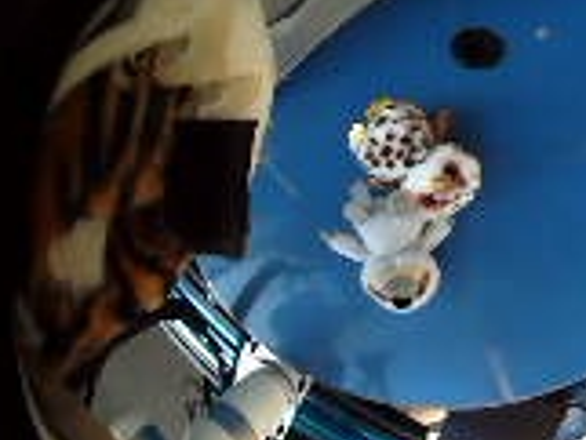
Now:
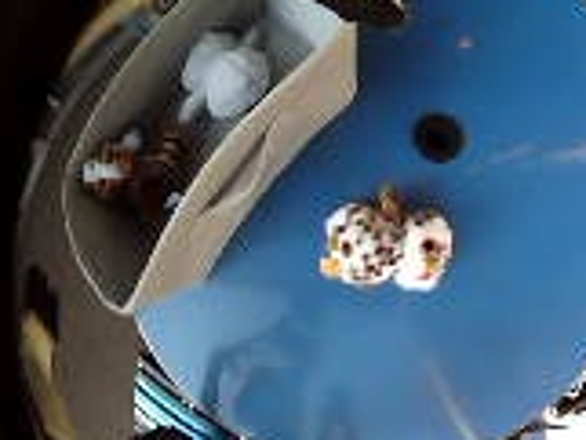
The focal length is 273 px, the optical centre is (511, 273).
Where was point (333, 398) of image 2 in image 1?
[339, 301]
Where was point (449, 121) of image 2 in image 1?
[491, 35]
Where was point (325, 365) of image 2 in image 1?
[338, 262]
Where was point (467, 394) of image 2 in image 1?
[489, 329]
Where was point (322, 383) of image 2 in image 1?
[331, 282]
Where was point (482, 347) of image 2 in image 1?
[512, 273]
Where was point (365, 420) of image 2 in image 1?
[369, 334]
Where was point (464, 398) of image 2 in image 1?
[484, 333]
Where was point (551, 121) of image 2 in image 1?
out of view
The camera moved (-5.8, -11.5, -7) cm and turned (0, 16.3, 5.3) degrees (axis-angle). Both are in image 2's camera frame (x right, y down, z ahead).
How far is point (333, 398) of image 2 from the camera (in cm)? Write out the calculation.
Same point in image 1: (339, 301)
Lens distortion: too large to triangulate
Estimated depth: about 32.6 cm
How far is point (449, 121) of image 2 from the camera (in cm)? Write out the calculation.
Same point in image 1: (491, 35)
Lens distortion: too large to triangulate
Estimated depth: about 35.2 cm
